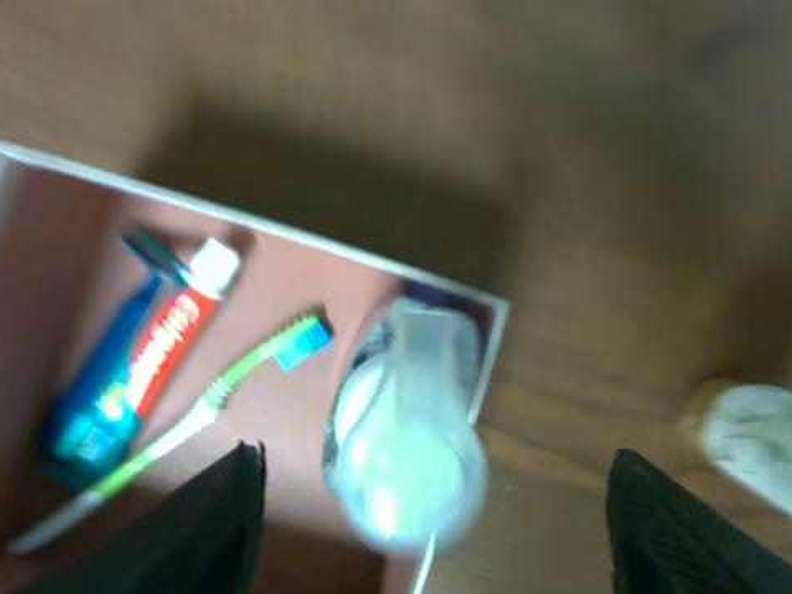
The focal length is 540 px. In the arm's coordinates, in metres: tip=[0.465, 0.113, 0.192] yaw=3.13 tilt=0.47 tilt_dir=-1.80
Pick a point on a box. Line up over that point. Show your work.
Box: at (33, 273)
Where the gripper would land: (422, 455)
Gap right in the picture ≈ -0.155 m
Gap up in the picture ≈ 0.046 m
Picture right, in the arm's axes = (cos(yaw), sin(yaw)) = (cos(3.13), sin(3.13)) = (-1.000, 0.012)
Picture up, in the arm's axes = (-sin(yaw), cos(yaw)) = (-0.012, -1.000)
Move = gap right * picture right + gap up * picture up = -0.155 * (-1.000, 0.012) + 0.046 * (-0.012, -1.000) = (0.154, -0.048) m
New position = tip + move = (0.465, 0.113) + (0.154, -0.048) = (0.619, 0.065) m
Distance to move = sqrt(0.154^2 + (-0.048)^2) = 0.161 m
Lined up already (within 0.02 m)? 0.161 >= 0.02, so no
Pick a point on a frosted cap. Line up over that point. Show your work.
Frosted cap: at (216, 261)
Where the gripper would land: (422, 455)
Gap right in the picture ≈ -0.089 m
Gap up in the picture ≈ 0.055 m
Picture right, in the arm's axes = (cos(yaw), sin(yaw)) = (cos(3.13), sin(3.13)) = (-1.000, 0.012)
Picture up, in the arm's axes = (-sin(yaw), cos(yaw)) = (-0.012, -1.000)
Move = gap right * picture right + gap up * picture up = -0.089 * (-1.000, 0.012) + 0.055 * (-0.012, -1.000) = (0.088, -0.056) m
New position = tip + move = (0.465, 0.113) + (0.088, -0.056) = (0.553, 0.057) m
Distance to move = sqrt(0.088^2 + (-0.056)^2) = 0.104 m
Lined up already (within 0.02 m)? 0.104 >= 0.02, so no
